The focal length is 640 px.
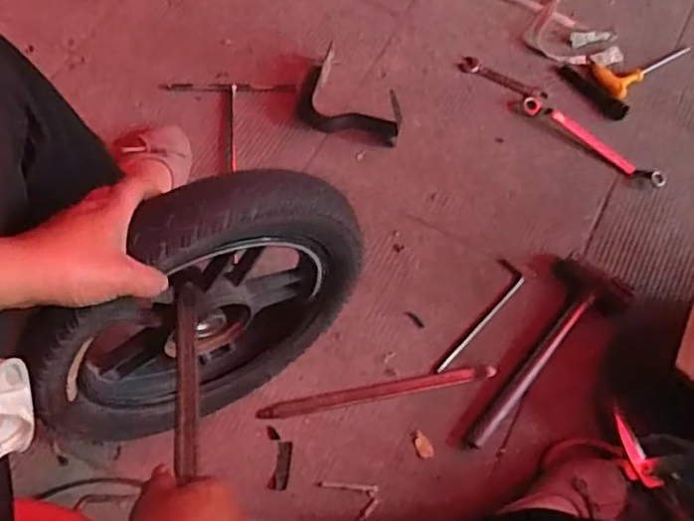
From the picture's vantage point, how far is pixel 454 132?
0.955 m

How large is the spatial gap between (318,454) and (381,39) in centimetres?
62.6

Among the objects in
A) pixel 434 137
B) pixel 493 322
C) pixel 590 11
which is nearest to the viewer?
pixel 493 322

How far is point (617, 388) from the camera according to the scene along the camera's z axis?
2.628 ft

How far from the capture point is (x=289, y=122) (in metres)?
0.941

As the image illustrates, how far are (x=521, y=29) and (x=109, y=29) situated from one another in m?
0.648

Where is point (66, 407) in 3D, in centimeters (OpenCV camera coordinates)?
(-25.3, 13.2, 58.0)

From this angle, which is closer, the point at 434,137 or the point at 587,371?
the point at 587,371

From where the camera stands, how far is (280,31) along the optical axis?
0.999 m

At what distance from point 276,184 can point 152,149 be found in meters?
0.387

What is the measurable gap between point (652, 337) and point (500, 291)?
7.64 inches

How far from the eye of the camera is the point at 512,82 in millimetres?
992

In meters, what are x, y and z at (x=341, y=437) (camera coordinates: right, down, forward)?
(-0.007, 0.216, 0.785)

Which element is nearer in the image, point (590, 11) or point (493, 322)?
point (493, 322)

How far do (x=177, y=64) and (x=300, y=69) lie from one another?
0.186 metres

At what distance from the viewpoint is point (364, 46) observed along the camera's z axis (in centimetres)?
99.3

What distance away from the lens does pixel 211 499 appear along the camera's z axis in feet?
1.290

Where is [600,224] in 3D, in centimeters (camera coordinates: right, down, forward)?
(35.8, -5.1, 91.0)

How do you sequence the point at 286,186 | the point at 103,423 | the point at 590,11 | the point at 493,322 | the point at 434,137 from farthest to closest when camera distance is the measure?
the point at 590,11 > the point at 434,137 > the point at 493,322 > the point at 103,423 > the point at 286,186

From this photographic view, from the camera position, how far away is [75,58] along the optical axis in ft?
3.211

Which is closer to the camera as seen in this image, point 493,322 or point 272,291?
point 272,291

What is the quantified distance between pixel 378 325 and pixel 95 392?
35.9 centimetres

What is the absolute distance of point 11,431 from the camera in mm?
380
